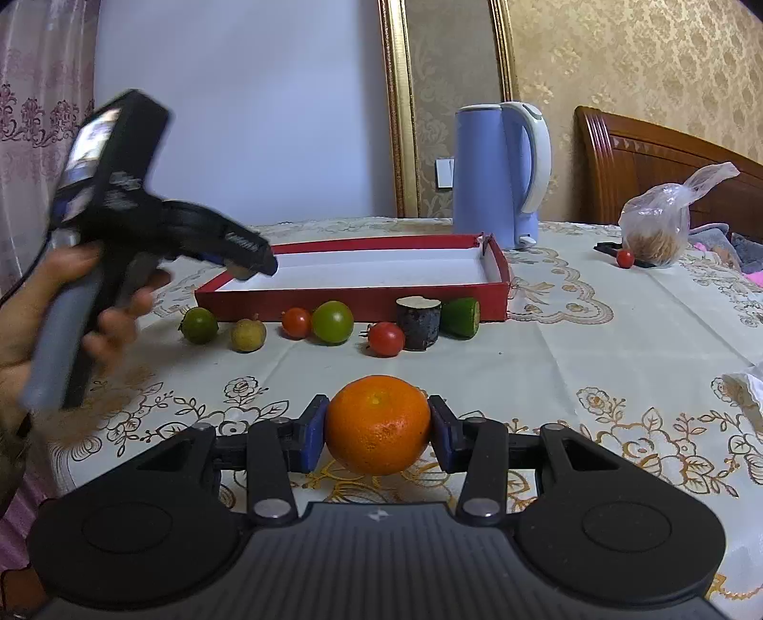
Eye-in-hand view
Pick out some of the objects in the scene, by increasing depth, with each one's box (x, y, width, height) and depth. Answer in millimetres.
1. red cherry tomato: [368, 322, 37, 35]; 261 mm
2. dark cylindrical vegetable piece: [396, 296, 46, 55]; 267 mm
3. green round fruit: [312, 301, 42, 43]; 283 mm
4. green round fruit: [231, 319, 36, 33]; 285 mm
5. red cherry tomato: [282, 307, 29, 32]; 301 mm
6. green round fruit: [179, 307, 39, 38]; 303 mm
7. clear plastic bag: [619, 162, 120, 105]; 377 mm
8. red cherry tomato: [616, 248, 19, 21]; 412 mm
9. red and white tray: [195, 235, 315, 87]; 442 mm
10. blue electric kettle: [453, 102, 98, 147]; 482 mm

